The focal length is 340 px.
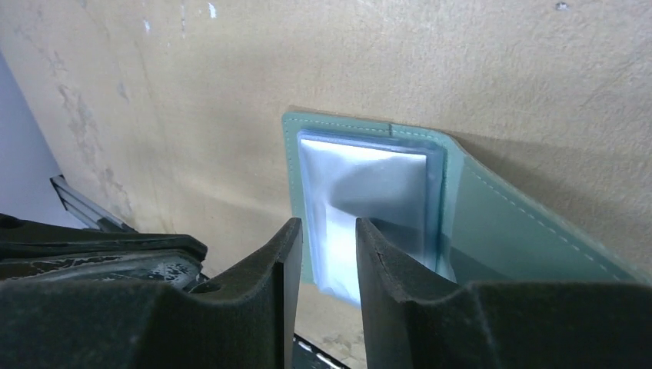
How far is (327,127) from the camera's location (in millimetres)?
155

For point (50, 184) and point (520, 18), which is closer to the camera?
point (520, 18)

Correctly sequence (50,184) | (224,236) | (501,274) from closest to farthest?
1. (501,274)
2. (224,236)
3. (50,184)

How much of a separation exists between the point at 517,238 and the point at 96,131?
1.304 feet

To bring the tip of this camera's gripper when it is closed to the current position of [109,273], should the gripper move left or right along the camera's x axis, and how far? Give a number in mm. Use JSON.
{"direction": "left", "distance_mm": 85}

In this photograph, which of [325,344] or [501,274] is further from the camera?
[325,344]

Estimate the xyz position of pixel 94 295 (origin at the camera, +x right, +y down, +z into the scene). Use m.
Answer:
(-0.024, 0.011, 0.033)

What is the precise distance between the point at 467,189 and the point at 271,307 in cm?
8.6

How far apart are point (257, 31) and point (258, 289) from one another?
0.425ft

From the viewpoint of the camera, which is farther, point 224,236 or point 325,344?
point 224,236

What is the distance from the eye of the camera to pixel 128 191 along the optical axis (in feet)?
1.204

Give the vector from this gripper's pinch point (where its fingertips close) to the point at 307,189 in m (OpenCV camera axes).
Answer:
(-0.011, -0.016, 0.021)

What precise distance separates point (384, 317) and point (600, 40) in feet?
0.297

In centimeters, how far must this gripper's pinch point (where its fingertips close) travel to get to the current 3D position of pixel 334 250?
3.4

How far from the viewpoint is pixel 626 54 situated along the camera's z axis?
0.279ft

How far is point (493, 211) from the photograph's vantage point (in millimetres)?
122

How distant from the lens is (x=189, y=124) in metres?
0.228

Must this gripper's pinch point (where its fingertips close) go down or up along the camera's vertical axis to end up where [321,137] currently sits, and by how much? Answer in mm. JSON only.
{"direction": "up", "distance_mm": 39}

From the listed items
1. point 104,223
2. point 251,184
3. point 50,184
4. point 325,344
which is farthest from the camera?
point 50,184

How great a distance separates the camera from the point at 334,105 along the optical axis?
148 mm

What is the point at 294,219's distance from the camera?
14.1 centimetres

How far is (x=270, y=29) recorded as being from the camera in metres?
0.152

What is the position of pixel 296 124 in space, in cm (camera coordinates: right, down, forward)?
(-1.8, -3.3, 16.5)

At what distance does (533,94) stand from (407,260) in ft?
0.208

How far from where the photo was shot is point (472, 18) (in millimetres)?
102

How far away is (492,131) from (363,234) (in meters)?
0.057

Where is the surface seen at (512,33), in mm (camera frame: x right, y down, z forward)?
(53, -46, 98)
